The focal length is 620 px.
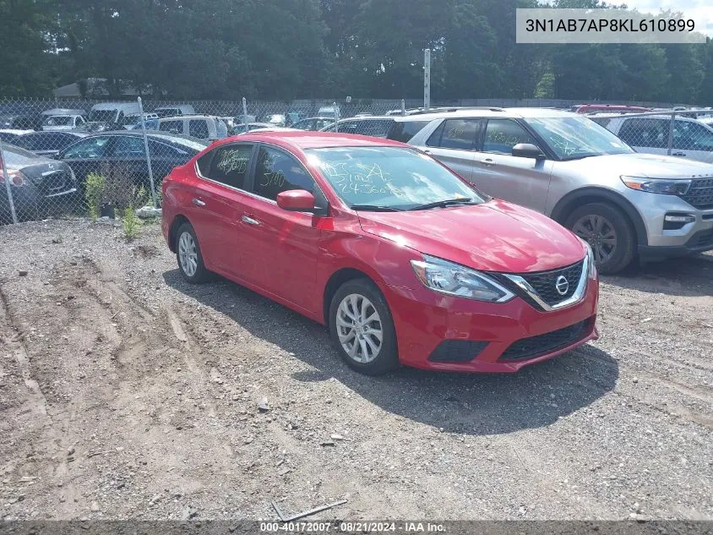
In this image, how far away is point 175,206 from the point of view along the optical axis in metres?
6.64

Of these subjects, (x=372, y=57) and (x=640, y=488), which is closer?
(x=640, y=488)

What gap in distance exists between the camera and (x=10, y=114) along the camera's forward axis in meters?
24.5

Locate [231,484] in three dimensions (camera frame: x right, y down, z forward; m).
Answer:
(-0.66, 1.14, 3.23)

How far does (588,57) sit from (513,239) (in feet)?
191

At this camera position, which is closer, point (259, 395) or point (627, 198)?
point (259, 395)

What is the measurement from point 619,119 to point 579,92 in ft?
167

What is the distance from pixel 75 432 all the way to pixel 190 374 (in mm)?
942

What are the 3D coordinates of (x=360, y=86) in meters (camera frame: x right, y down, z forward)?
(0.33, -15.61, 53.31)

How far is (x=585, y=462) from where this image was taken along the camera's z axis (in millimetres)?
3396

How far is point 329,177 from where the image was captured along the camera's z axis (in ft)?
16.3

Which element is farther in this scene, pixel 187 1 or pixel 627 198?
pixel 187 1

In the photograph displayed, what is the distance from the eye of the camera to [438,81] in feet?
177

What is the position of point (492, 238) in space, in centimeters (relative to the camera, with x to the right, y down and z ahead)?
(96, -20, 435)

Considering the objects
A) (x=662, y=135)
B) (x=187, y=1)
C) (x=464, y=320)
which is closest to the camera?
(x=464, y=320)

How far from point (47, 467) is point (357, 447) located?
1.72m

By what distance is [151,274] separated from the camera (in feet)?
23.7

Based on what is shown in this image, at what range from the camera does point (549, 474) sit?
3290 millimetres

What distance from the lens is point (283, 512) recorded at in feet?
9.87

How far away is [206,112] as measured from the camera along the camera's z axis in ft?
85.4

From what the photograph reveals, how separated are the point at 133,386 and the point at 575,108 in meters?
16.0

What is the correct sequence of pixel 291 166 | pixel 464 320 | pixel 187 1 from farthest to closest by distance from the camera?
pixel 187 1, pixel 291 166, pixel 464 320

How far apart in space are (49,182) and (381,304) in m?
8.73
